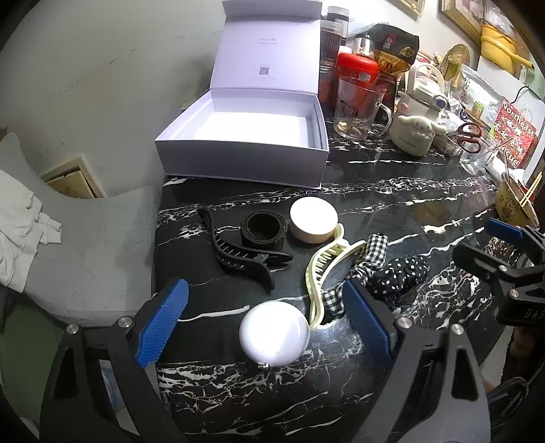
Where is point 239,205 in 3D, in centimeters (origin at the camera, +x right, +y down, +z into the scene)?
(-3.1, -1.5, 24.6)

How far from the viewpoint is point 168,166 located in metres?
0.266

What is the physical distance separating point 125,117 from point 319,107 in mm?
587

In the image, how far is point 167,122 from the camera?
1.856ft

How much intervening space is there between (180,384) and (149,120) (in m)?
0.683

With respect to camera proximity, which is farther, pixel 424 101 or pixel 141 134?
pixel 141 134

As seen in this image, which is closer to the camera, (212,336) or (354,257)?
(212,336)

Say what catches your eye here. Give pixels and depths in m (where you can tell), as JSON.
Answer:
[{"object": "white round case", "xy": [274, 334], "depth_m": 0.126}, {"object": "open box", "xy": [245, 136]}]

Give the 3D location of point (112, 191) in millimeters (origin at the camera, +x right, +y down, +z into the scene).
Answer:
(-636, -112, 694)

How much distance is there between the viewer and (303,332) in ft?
0.421

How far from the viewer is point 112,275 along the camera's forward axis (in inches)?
17.92

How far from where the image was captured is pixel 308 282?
17.8 cm

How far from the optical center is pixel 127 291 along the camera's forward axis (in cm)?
43.7

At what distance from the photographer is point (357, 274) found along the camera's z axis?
0.157m

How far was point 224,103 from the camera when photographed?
391mm

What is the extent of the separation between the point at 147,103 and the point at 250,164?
1.679ft

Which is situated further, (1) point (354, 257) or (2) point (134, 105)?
(2) point (134, 105)

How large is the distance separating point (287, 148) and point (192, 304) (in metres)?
0.190
